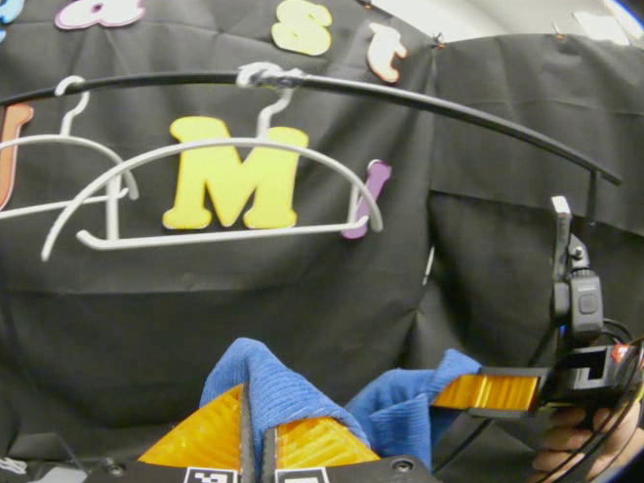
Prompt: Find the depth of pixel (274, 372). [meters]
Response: 0.131 meters

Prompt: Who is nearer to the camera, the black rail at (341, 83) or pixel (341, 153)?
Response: the black rail at (341, 83)

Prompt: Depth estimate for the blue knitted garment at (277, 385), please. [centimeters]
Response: 11.8 centimeters

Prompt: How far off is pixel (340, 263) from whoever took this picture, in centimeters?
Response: 83.7 centimeters

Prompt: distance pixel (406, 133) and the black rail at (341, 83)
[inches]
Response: 26.3 inches

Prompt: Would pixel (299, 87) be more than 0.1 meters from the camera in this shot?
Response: yes

